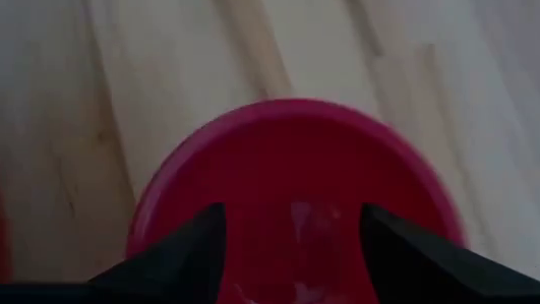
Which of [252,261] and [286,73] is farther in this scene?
[286,73]

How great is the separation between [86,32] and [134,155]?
3.00 inches

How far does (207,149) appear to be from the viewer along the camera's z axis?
0.131 metres

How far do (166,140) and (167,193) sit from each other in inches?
2.14

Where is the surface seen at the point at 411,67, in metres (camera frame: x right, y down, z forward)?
(0.078, -0.047, 0.186)

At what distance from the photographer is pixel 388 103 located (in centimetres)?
18.2

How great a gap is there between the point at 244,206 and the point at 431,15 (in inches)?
6.02

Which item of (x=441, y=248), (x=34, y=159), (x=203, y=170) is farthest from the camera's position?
(x=34, y=159)

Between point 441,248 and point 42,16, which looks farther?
point 42,16

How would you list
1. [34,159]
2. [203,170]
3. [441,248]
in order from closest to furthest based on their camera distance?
[441,248]
[203,170]
[34,159]

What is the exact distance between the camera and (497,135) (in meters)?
0.181

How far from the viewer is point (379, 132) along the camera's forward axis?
0.131 metres

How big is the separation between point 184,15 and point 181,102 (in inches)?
2.01

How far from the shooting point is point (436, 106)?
18.3cm

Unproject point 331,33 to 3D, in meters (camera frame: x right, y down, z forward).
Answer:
(0.034, -0.067, 0.188)

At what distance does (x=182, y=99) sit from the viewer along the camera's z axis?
6.94 inches

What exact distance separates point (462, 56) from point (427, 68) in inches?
0.87

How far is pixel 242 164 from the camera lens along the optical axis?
14.7 cm

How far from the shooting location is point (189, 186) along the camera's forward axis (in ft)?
0.446

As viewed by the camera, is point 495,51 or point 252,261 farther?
point 495,51

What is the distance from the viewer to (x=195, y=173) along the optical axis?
135 millimetres

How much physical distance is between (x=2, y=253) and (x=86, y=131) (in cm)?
7.0

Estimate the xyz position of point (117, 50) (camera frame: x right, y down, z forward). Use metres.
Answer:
(-0.084, -0.056, 0.180)
